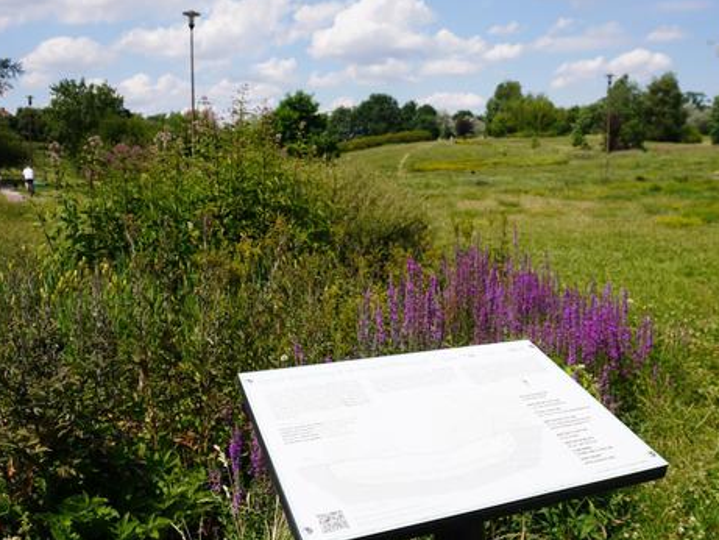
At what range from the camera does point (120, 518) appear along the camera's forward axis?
2.90 m

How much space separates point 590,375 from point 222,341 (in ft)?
7.98

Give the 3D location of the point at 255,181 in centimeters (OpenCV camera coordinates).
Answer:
(-114, -97, 744)

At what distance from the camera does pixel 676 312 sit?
8.12 meters

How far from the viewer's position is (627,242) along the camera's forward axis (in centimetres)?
1462

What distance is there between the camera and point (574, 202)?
84.4 feet

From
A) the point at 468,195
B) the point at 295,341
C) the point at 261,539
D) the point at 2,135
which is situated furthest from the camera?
the point at 2,135

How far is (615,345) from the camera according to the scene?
4817mm

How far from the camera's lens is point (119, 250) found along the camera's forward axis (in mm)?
6919

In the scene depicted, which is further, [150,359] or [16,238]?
[16,238]

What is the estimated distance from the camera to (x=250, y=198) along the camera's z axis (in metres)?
7.36

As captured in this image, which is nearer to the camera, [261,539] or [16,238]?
[261,539]

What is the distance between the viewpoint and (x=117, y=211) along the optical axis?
704cm

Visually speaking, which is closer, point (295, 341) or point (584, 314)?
point (295, 341)

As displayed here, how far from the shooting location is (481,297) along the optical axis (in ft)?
17.4

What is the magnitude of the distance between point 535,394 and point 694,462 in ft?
6.85

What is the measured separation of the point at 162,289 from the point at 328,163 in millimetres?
5053

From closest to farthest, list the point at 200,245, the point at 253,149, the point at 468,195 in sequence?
the point at 200,245, the point at 253,149, the point at 468,195

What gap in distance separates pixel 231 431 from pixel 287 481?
1.63 m

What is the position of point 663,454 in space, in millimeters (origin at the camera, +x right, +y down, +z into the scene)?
(1949, 1184, 4201)

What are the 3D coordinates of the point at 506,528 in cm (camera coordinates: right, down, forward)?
(74, 129, 334)

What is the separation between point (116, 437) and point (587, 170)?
158 ft

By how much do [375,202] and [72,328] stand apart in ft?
16.4
